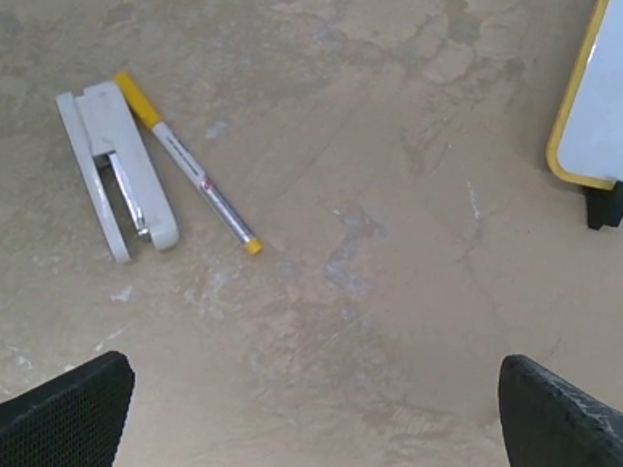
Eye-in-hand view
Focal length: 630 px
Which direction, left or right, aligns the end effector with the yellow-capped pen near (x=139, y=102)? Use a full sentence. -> In the photo, the yellow-capped pen near (x=139, y=102) is found to the left of the gripper.
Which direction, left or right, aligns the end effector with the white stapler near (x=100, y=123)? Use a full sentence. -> In the photo, the white stapler is found to the left of the gripper.
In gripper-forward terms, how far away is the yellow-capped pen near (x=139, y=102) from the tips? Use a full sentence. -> Along the tool axis, the yellow-capped pen near (x=139, y=102) sits beyond the tool tip by 10 inches.
